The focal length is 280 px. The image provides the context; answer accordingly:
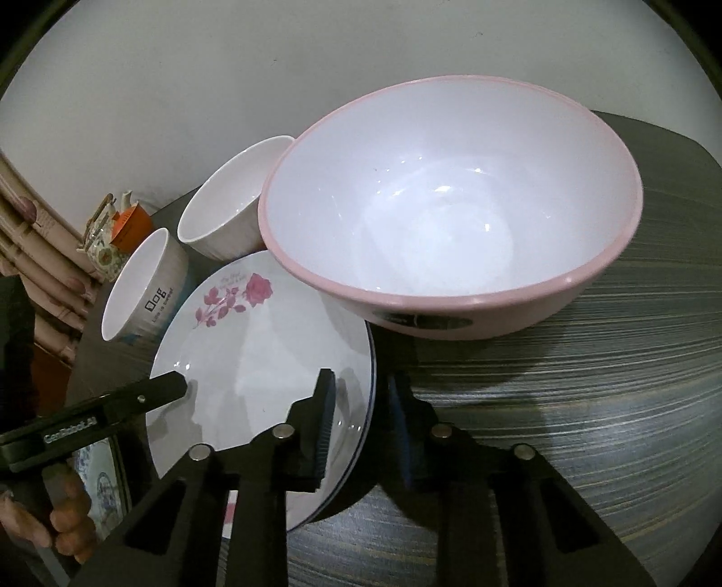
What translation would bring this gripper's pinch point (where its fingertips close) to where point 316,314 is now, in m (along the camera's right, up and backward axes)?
(-0.025, 0.029, -0.026)

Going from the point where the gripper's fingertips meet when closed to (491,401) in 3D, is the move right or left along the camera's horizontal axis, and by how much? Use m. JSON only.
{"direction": "right", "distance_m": 0.059}

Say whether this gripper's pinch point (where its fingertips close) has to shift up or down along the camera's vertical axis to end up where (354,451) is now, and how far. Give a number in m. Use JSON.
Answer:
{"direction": "down", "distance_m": 0.024}

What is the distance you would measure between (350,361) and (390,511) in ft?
0.25

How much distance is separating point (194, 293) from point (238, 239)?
61mm

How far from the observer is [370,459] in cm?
11.6

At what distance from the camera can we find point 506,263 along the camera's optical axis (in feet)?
0.42

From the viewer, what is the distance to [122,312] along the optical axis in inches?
7.97

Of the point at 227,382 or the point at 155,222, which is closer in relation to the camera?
the point at 227,382

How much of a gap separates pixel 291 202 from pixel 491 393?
0.13 meters

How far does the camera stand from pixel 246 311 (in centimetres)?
18.1

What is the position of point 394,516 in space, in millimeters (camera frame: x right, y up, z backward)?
(16, -98, -99)

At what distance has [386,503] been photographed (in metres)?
0.10

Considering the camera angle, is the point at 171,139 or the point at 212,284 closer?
the point at 212,284

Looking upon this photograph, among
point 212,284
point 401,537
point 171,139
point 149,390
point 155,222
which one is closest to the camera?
point 401,537

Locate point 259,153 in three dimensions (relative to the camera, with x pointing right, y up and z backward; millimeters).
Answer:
(-87, 129, -207)

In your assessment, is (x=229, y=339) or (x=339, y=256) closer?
(x=339, y=256)

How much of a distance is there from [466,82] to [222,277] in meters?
0.20

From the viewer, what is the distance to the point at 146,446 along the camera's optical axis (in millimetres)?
165

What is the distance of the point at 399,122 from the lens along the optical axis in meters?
0.14

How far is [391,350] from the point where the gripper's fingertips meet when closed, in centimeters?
2.2

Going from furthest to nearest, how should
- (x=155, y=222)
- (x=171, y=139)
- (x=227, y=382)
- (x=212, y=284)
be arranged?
(x=155, y=222) > (x=171, y=139) > (x=212, y=284) > (x=227, y=382)

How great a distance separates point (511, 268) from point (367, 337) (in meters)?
0.08

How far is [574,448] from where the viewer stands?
0.274 feet

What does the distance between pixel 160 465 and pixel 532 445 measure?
0.691ft

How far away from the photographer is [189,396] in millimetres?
163

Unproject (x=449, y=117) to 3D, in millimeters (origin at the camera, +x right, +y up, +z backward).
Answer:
(52, 106, -130)
